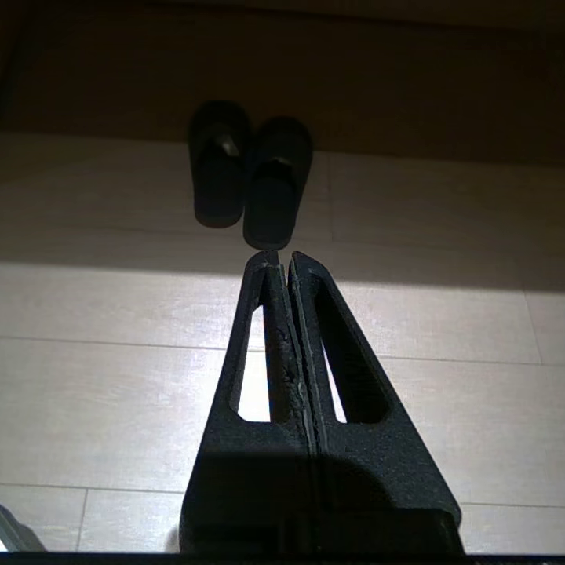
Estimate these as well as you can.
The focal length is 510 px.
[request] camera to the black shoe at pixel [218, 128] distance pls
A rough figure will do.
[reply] That's 869 millimetres.
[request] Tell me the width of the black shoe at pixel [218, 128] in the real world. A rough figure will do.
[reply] I'd estimate 95 millimetres.
